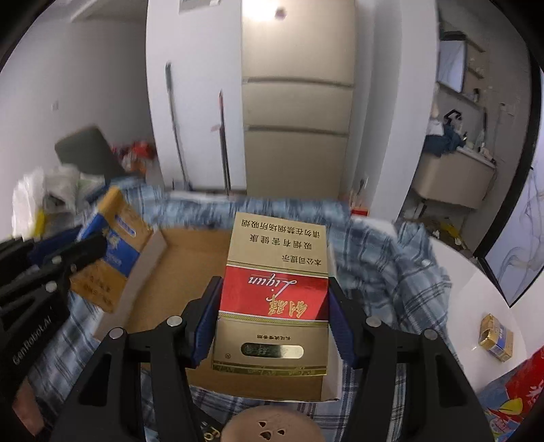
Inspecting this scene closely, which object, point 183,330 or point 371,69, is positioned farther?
point 371,69

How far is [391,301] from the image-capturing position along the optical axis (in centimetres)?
21.4

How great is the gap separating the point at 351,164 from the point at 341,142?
654mm

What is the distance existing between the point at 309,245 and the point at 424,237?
30.4 cm

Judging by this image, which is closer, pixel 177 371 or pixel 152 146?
pixel 177 371

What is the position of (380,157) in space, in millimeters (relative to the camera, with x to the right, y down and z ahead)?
(649, -413, 1076)

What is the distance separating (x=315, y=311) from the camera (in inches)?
3.80

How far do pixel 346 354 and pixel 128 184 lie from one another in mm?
472

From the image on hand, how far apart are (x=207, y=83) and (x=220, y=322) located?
1.607 metres

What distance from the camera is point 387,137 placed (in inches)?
37.77

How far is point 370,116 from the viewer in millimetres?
1162

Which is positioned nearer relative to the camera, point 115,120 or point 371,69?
point 371,69

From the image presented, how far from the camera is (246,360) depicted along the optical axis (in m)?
0.081

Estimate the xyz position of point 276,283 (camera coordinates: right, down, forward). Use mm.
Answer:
(2, 27, 100)

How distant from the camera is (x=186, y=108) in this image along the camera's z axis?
1.328 meters

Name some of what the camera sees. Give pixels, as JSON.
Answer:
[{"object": "round tan lid", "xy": [268, 425]}, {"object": "red package", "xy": [524, 385]}]

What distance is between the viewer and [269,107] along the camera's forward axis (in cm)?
86.7

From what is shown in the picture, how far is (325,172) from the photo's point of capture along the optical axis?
3.421ft
